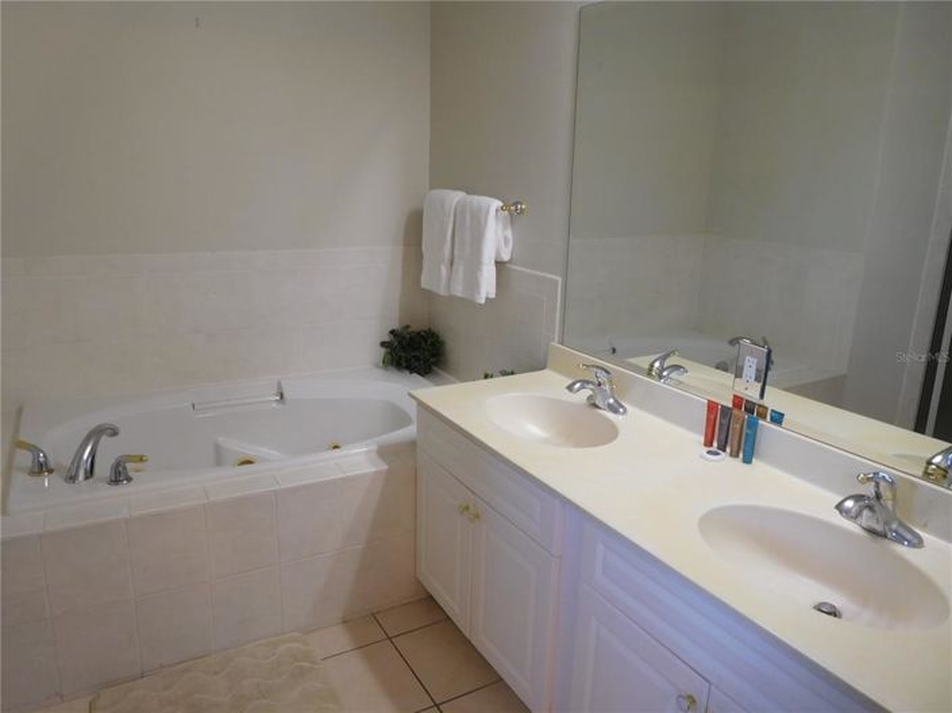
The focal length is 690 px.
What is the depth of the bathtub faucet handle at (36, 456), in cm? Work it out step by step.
Opposite edges: (21, 439), (40, 476)
Real size ≈ 12.9 cm
Size in the image = √((40 - 21)² + (476 - 439)²) = 42 px
Depth = focal length × real size / size in the image = 690 × 12.9 / 42 = 211.9 cm
